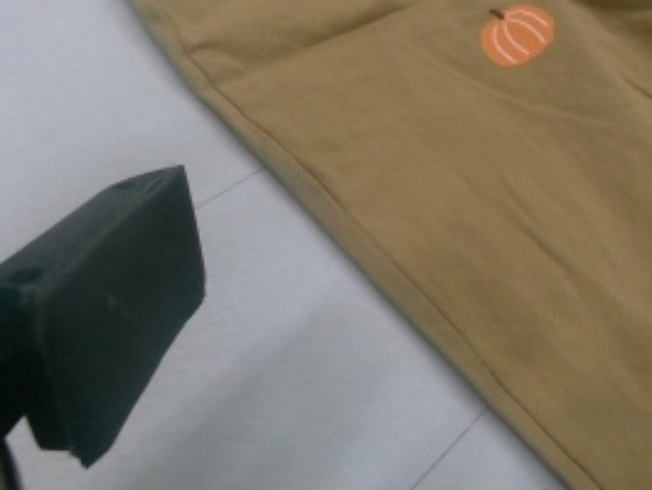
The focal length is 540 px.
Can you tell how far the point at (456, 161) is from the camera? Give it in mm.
165
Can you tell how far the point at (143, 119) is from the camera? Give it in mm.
169
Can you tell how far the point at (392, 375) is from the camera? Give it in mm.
136
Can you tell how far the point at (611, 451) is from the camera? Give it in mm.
127
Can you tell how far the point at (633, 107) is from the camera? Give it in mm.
171
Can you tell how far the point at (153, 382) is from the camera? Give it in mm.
133
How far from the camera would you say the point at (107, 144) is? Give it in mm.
164
